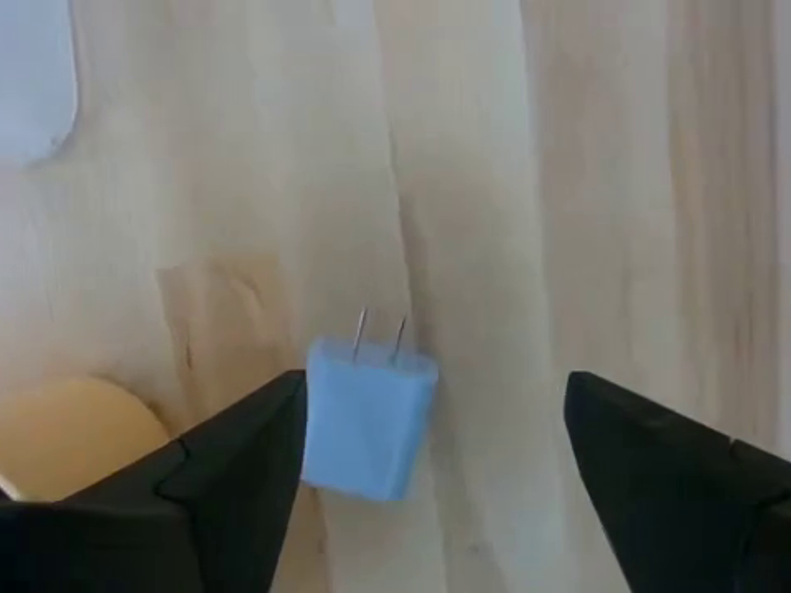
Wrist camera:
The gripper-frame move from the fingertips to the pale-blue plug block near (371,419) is 0.6 in left, 1.5 in down and 2.0 in forward.
